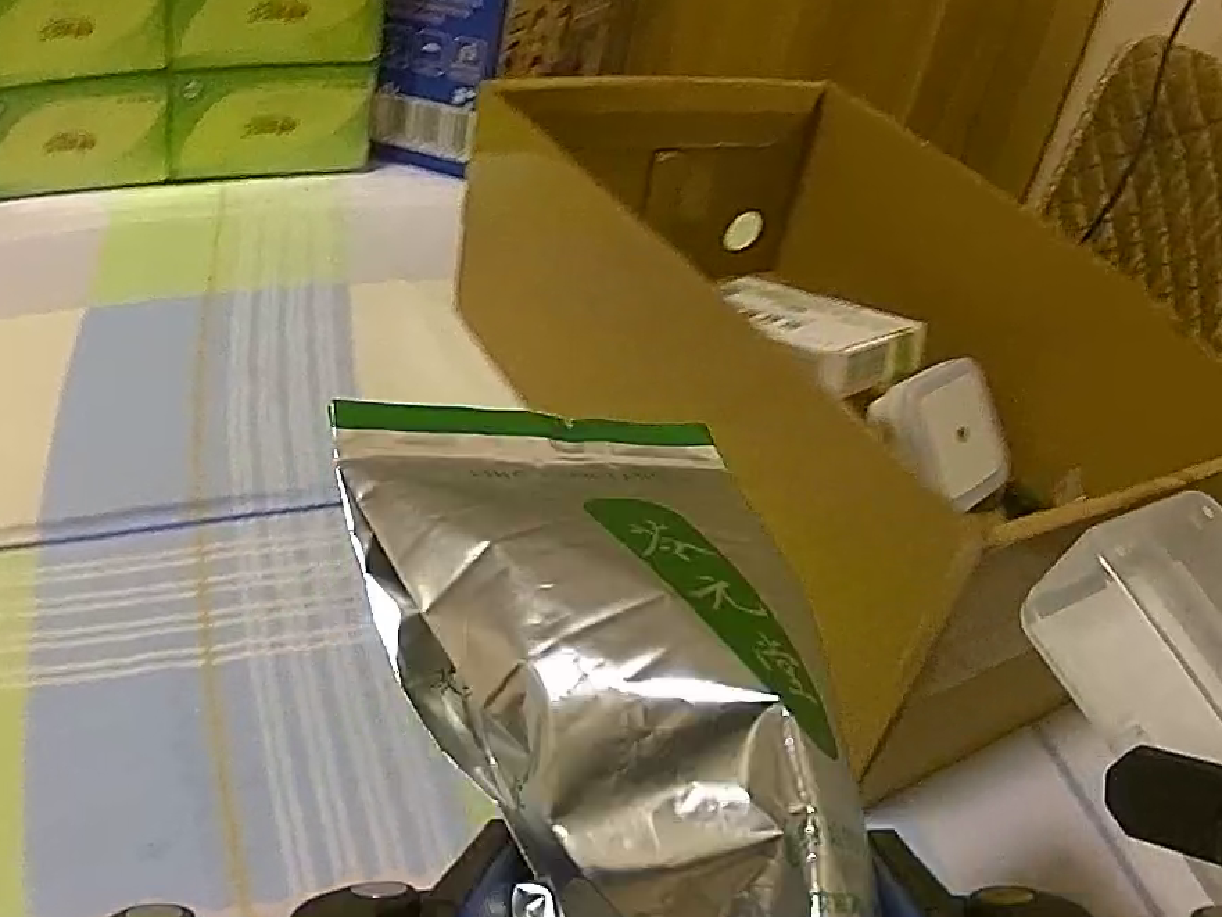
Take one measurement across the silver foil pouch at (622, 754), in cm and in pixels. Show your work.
Real size ~ 4.8 cm
Opposite edges: (486, 793), (825, 698)
Size in the image = sqrt((825 - 486)**2 + (793 - 698)**2) = 352 px
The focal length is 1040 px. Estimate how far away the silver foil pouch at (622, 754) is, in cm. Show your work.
Depth = focal length * real size / size in the image = 1040 * 4.8 / 352 = 14.2 cm
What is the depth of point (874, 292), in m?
0.548
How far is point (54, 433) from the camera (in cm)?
38.9
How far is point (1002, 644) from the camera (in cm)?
30.7
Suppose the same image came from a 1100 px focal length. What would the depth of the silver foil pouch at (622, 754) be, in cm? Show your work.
Depth = focal length * real size / size in the image = 1100 * 4.8 / 352 = 15.0 cm
